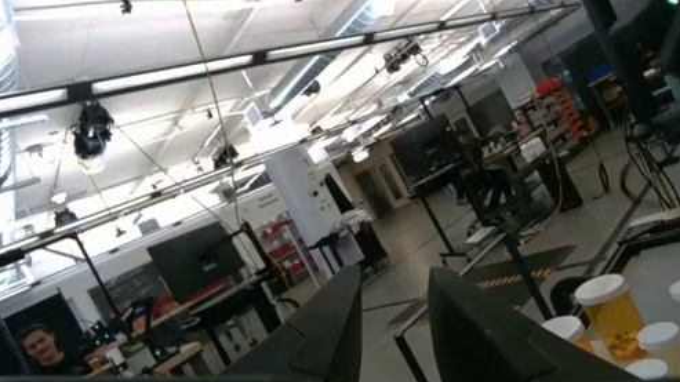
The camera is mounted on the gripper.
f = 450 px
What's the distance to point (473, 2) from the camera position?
15.4 ft
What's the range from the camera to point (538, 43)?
16.5 ft
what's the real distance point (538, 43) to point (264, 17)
10.3 ft
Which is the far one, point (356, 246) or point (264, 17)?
point (356, 246)
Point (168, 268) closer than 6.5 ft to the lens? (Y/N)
N
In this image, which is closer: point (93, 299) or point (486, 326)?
point (486, 326)
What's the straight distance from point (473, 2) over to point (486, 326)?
17.1 ft
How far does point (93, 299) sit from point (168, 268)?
6.7 ft
